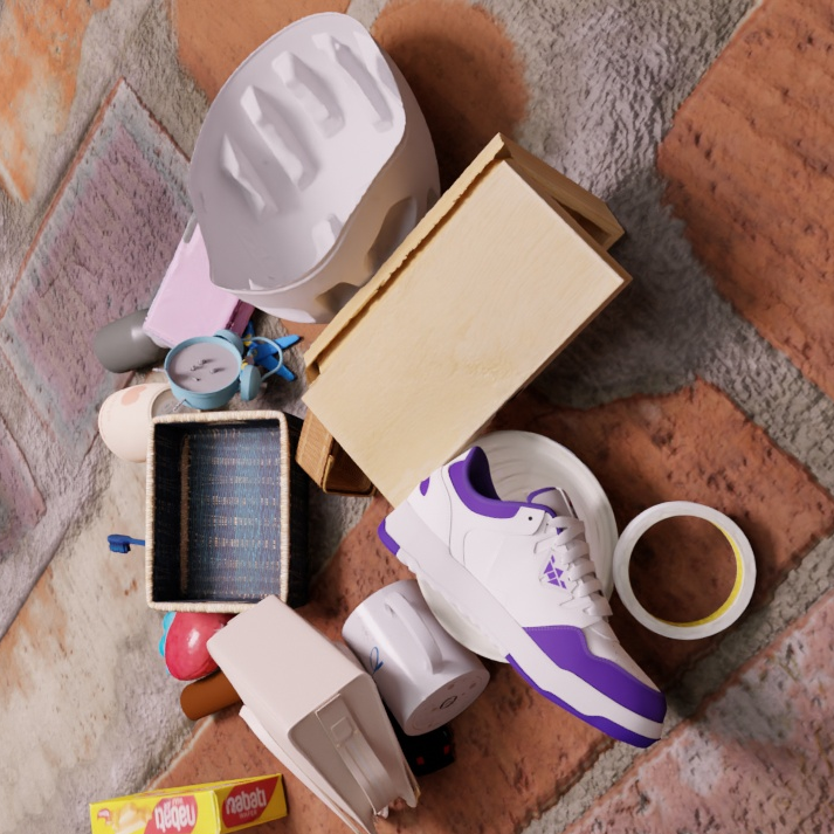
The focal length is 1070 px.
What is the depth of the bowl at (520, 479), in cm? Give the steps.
Edge pixels: (562, 445), (479, 655)
True span ~ 17.6 cm
Apparent span = sqrt((562 - 479)**2 + (655 - 445)**2) = 226 px
Depth = focal length * true span / apparent span = 1070 * 17.6 / 226 = 83.3 cm
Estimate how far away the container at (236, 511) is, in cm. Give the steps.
Edge pixels: (226, 411), (226, 612)
True span ~ 19.3 cm
Apparent span = 612 - 411 = 201 px
Depth = focal length * true span / apparent span = 1070 * 19.3 / 201 = 102.7 cm
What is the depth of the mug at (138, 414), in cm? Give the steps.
Edge pixels: (168, 383), (107, 448)
True span ~ 9.5 cm
Apparent span = sqrt((168 - 107)**2 + (448 - 383)**2) = 89 px
Depth = focal length * true span / apparent span = 1070 * 9.5 / 89 = 114.2 cm
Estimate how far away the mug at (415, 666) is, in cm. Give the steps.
Edge pixels: (371, 594), (456, 716)
True span ~ 12.1 cm
Apparent span = sqrt((456 - 371)**2 + (716 - 594)**2) = 149 px
Depth = focal length * true span / apparent span = 1070 * 12.1 / 149 = 86.9 cm
